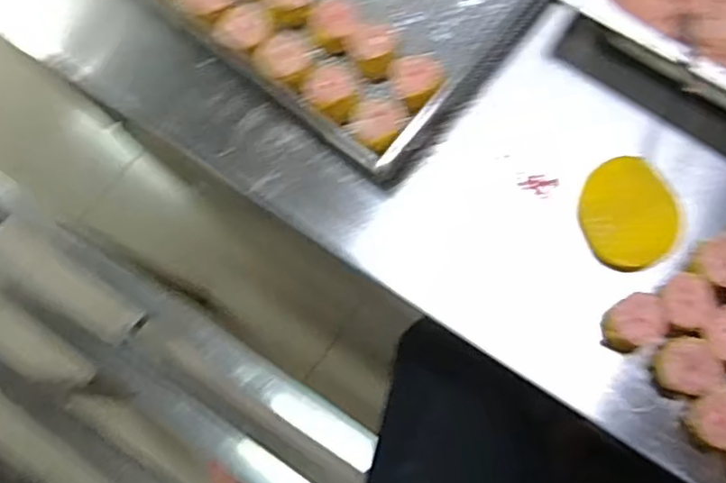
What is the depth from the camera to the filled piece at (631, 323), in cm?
45.3
